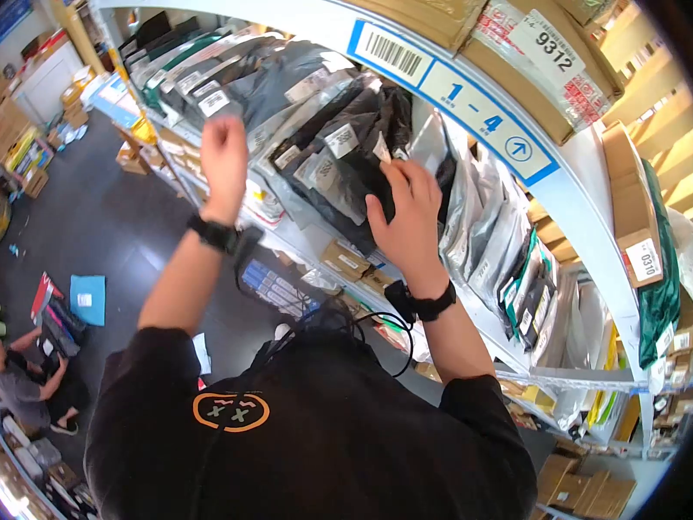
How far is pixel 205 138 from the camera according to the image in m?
0.29

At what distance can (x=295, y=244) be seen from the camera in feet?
2.85

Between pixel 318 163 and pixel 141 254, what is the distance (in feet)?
4.76

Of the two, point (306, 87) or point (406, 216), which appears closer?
point (406, 216)

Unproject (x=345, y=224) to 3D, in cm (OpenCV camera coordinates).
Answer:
(-0.2, -6.7, 50.3)

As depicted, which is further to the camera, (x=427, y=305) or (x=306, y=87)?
(x=306, y=87)

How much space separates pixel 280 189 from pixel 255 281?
0.98m

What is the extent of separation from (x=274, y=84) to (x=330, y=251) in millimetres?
462

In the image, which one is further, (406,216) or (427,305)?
(427,305)

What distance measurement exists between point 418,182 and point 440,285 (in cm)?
13.6

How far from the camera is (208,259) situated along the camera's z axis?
311 millimetres

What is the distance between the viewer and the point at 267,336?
129.2 cm

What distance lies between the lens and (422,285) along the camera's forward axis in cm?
34.1

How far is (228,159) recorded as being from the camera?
11.79 inches

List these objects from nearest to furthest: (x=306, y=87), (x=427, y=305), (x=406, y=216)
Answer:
(x=406, y=216)
(x=427, y=305)
(x=306, y=87)

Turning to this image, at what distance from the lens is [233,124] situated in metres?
0.30

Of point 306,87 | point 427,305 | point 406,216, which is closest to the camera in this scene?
point 406,216

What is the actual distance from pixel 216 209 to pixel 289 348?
0.29 metres

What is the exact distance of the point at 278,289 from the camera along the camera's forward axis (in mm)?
1377

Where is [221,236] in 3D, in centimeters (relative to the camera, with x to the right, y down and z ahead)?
(-16.5, -3.2, 32.5)

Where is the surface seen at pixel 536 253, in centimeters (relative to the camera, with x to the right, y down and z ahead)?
(52.3, -1.6, 59.2)

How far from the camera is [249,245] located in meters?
0.37

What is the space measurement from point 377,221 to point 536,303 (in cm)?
51.5
